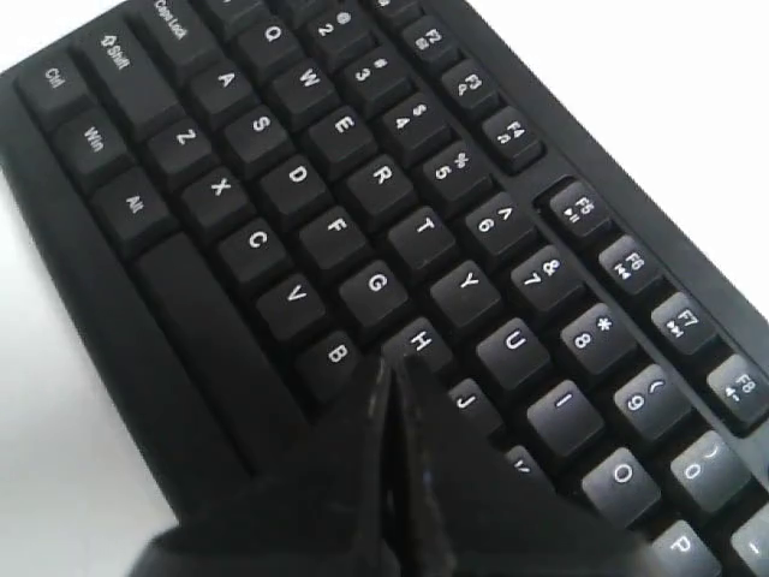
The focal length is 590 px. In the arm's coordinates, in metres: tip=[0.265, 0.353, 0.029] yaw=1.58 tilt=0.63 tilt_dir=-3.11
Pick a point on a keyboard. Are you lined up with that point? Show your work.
Keyboard: pixel (270, 192)
Where the gripper would land if it went straight down: (389, 430)
Error right in the picture ≈ -0.032 m
Error up in the picture ≈ 0.061 m
Picture right, in the arm's axes = (cos(yaw), sin(yaw)) = (cos(1.58), sin(1.58)) = (-0.009, 1.000)
Picture up, in the arm's axes = (-sin(yaw), cos(yaw)) = (-1.000, -0.009)
Move = error right × picture right + error up × picture up = -0.032 × (-0.009, 1.000) + 0.061 × (-1.000, -0.009) = (-0.061, -0.033) m
Target = tip + move = (0.265, 0.353) + (-0.061, -0.033) = (0.204, 0.320) m
Distance to move = √((-0.061)² + (-0.033)²) = 0.069 m
Lined up (within 0.02 m)? 0.069 ≥ 0.02, so no
